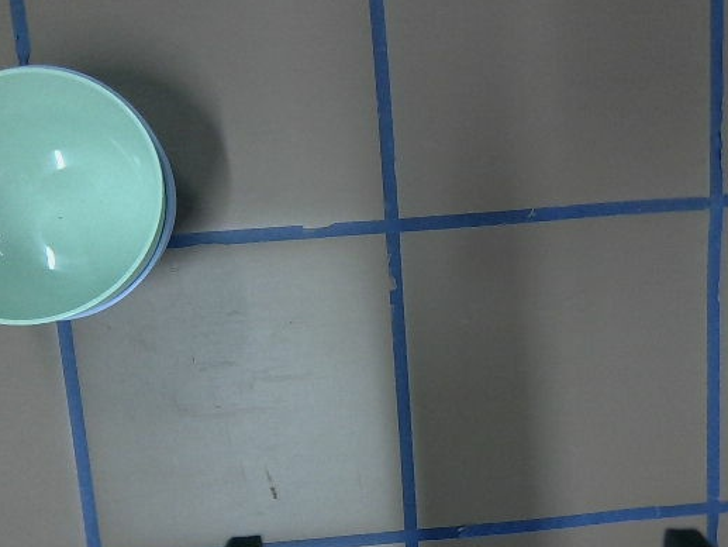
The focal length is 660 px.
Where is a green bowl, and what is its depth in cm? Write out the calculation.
Position in the image: (58, 176)
Edge pixels: (59, 68), (59, 319)
Size in the image = 319 - 68 = 251 px
Physical size ≈ 15.4 cm
Depth = focal length × physical size / size in the image = 660 × 15.4 / 251 = 40.5 cm
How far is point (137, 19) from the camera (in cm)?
43.4
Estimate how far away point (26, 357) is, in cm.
47.6
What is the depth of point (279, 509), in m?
0.511
